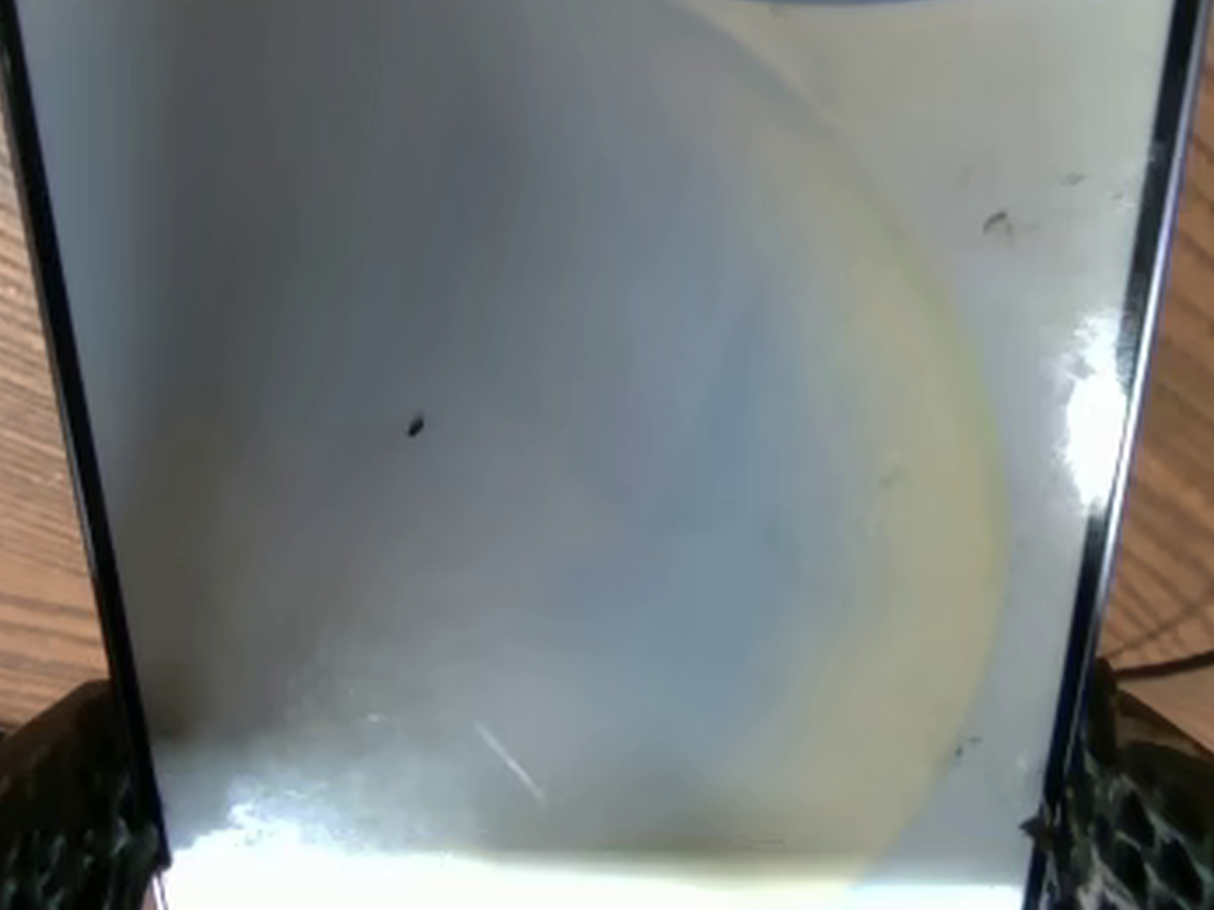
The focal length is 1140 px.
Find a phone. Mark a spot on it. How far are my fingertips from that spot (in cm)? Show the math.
Where the fingertips would meet: pixel (610, 744), depth ~ 9.5 cm
Phone: pixel (600, 47), depth ~ 7.2 cm
Forward = object depth - fingertip depth = 7.2 - 9.5 = -2.3 cm
Right of the fingertips ~ 0.0 cm
Down from the fingertips ~ -5.2 cm
Straight-line distance = sqrt(forward**2 + right**2 + down**2) = sqrt((-2.3)**2 + 0.0**2 + (-5.2)**2) = 5.7 cm
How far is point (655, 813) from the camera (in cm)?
9.0
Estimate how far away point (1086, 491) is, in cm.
8.3
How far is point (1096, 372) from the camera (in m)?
0.080
